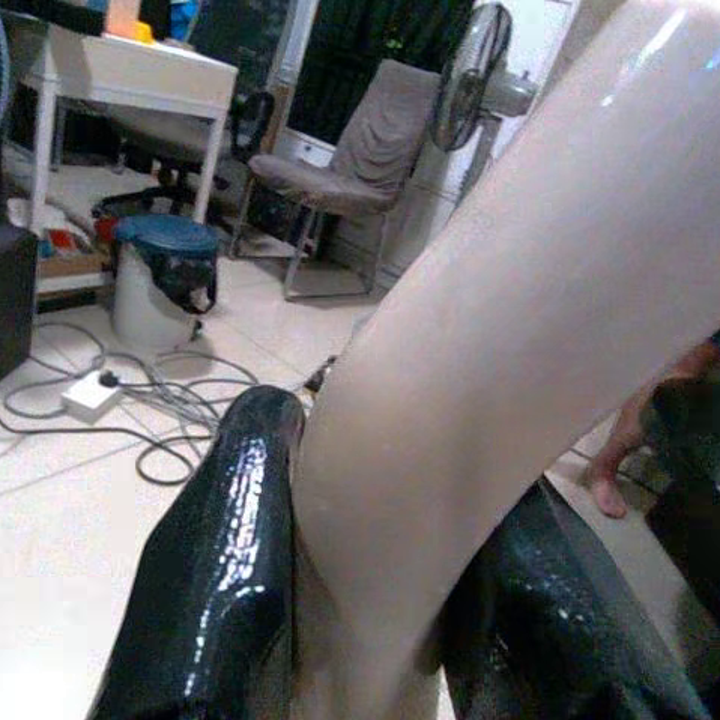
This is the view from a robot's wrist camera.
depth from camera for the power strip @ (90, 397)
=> Approximately 114.9 centimeters.
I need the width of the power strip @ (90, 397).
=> Something like 11.1 centimeters.
